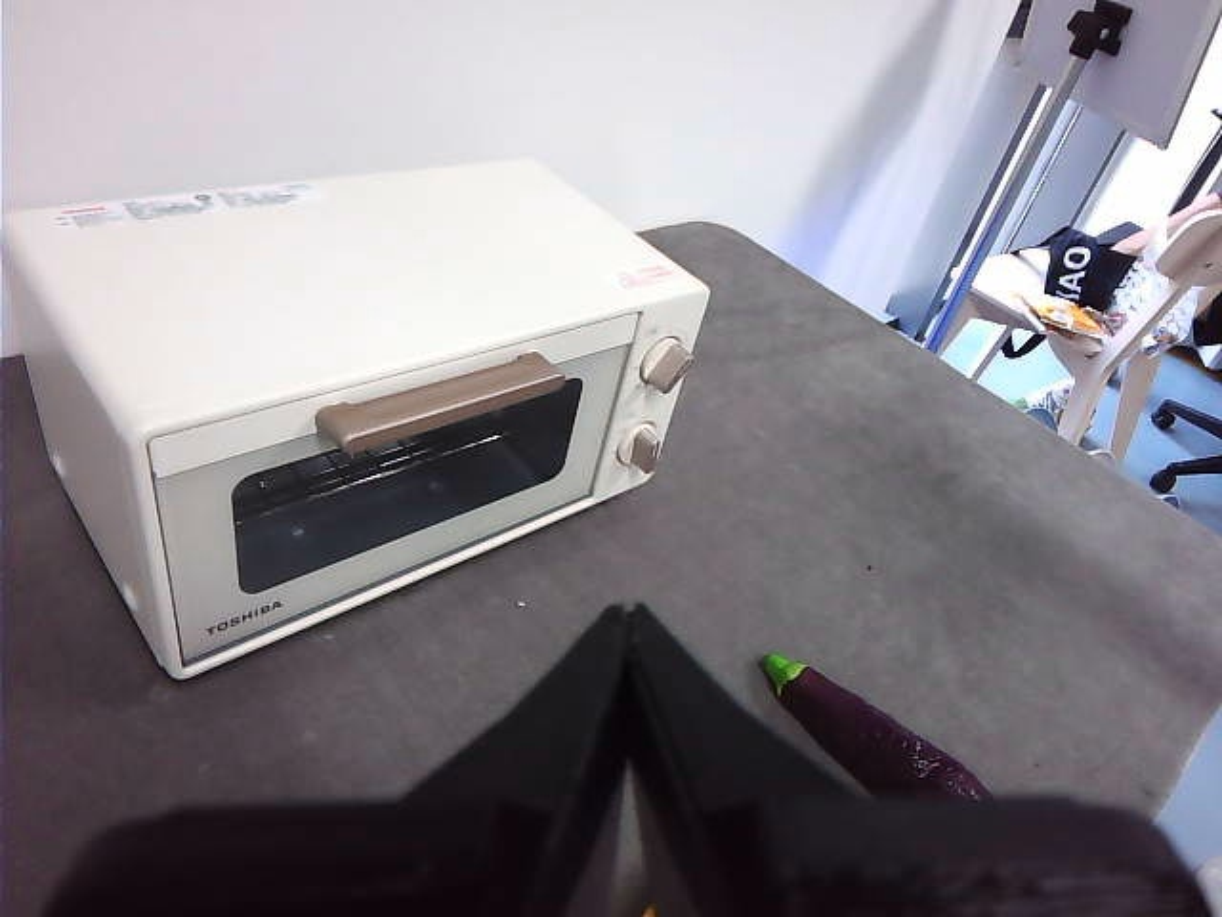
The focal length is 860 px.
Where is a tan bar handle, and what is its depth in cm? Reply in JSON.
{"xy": [367, 425], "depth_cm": 41.5}
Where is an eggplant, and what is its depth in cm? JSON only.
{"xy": [888, 759], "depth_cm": 53.1}
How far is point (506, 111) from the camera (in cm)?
88.1
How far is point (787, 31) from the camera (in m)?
1.09
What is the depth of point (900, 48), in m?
1.27
